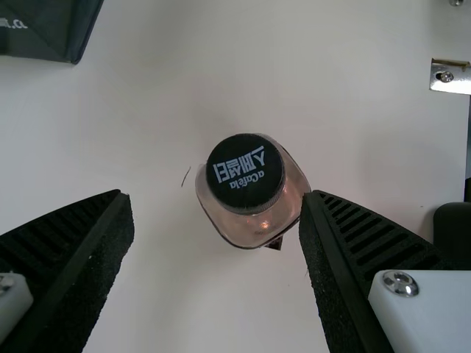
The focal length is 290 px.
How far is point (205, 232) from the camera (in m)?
0.301
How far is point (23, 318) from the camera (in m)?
0.063
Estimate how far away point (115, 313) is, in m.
0.292
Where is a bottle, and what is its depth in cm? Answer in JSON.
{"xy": [252, 187], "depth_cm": 13.2}
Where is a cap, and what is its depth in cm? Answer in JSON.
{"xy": [244, 165], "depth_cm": 13.5}
